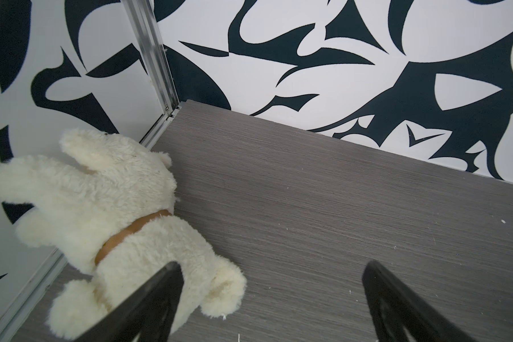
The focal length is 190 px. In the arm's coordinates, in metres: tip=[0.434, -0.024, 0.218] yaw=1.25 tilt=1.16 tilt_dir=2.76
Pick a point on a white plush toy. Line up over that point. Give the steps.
White plush toy: pixel (109, 207)
Where the gripper would land: (247, 310)
Error right in the image ≈ -0.155 m
Error up in the image ≈ 0.074 m
Image right, in the arm's axes = (cos(yaw), sin(yaw)) = (cos(1.25), sin(1.25)) = (0.315, 0.949)
Image up, in the arm's axes = (-sin(yaw), cos(yaw)) = (-0.949, 0.315)
Move = error right × image right + error up × image up = -0.155 × (0.315, 0.949) + 0.074 × (-0.949, 0.315) = (-0.119, -0.124) m
Target = tip + move = (0.434, -0.024) + (-0.119, -0.124) = (0.315, -0.148) m
Distance to move = √((-0.119)² + (-0.124)²) = 0.172 m
Lined up to begin with (within 0.02 m)? 0.172 ≥ 0.02, so no
